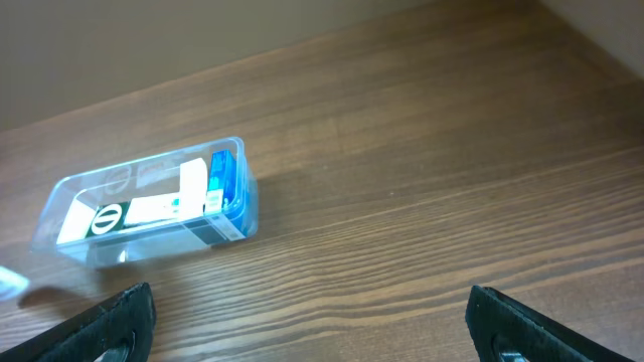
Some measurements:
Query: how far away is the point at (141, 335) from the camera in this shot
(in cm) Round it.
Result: approx. 9 cm
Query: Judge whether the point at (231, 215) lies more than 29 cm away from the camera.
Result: yes
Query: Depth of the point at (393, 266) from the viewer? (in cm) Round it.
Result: approx. 43 cm
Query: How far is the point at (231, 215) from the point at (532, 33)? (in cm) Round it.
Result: approx. 66 cm
